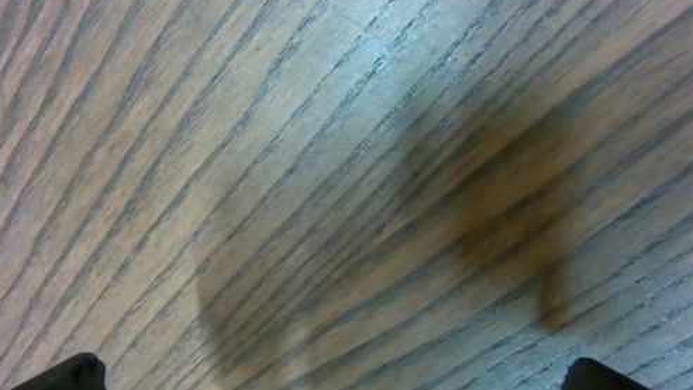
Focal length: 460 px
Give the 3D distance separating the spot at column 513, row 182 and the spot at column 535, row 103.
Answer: 1.8 centimetres
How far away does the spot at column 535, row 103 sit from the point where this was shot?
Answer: 10.1 centimetres
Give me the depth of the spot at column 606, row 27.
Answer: 9.6 centimetres
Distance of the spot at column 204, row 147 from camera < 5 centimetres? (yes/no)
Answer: no
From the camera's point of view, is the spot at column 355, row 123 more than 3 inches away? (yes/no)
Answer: yes
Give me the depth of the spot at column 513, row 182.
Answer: 10.6 centimetres
